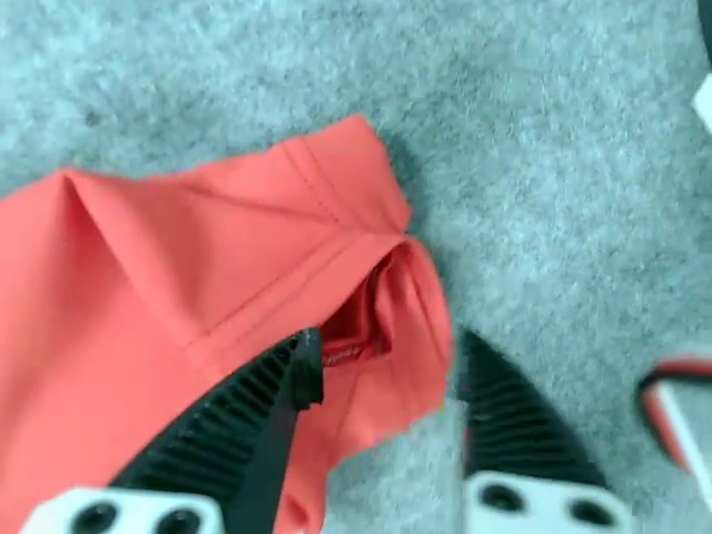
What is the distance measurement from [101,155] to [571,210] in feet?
0.561

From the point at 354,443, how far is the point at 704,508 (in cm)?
16.2

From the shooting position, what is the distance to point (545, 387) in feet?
0.655

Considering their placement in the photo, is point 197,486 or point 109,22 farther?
point 109,22

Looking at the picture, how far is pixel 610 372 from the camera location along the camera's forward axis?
7.95 inches

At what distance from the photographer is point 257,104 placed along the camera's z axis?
0.176m

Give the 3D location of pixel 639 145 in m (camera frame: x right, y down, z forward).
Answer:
(0.112, -0.044, 0.194)

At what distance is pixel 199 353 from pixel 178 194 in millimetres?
49

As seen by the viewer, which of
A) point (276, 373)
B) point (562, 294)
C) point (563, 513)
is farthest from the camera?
point (562, 294)

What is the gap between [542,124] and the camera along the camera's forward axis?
18.9cm

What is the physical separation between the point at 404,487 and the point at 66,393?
0.417ft

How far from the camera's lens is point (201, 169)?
0.544ft

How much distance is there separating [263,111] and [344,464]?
135 mm

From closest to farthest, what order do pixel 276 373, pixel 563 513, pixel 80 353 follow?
pixel 563 513
pixel 276 373
pixel 80 353

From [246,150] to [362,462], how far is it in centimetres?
12.5

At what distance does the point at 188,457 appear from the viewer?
0.281 ft

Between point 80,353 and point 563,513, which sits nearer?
point 563,513

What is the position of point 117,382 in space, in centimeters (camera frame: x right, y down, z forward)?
(-7.4, 4.0, 16.5)

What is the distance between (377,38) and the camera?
0.178 m

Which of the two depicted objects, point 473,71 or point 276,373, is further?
point 473,71

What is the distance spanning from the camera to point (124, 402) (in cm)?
16.5

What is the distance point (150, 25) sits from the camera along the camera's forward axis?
16.9 cm

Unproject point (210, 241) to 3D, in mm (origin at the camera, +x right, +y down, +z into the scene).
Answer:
(-41, -6, 155)
